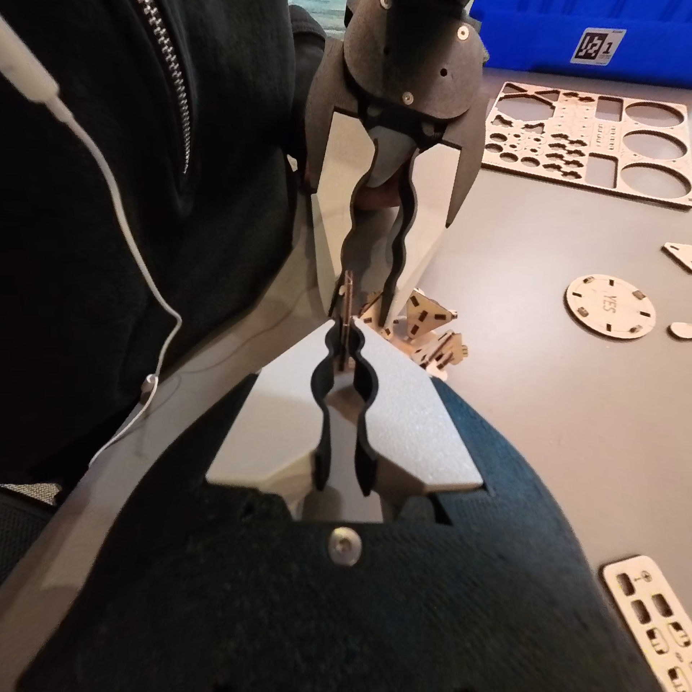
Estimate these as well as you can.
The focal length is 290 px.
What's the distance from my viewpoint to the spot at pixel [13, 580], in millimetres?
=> 138 millimetres
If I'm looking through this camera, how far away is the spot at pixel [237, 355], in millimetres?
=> 192 millimetres
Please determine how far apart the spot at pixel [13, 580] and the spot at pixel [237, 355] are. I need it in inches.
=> 5.7 inches
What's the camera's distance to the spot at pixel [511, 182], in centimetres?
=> 26.8 centimetres
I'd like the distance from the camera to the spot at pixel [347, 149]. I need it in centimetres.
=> 14.8 centimetres
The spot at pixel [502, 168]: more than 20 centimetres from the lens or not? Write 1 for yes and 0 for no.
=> 1
